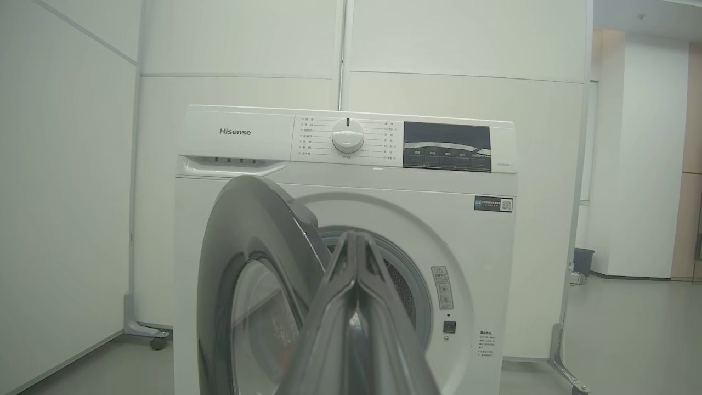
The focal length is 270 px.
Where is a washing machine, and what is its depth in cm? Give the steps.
Pixel: (403, 177)
Opposite edges: (175, 249), (511, 255)
Size in pixels = √((511 − 175)² + (255 − 249)²) = 336 px
Real size ≈ 56.4 cm
Depth = focal length × real size ÷ size in pixels = 270 × 56.4 ÷ 336 = 45.3 cm
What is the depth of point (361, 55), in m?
1.03
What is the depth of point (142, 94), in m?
1.07
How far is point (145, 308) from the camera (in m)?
1.08
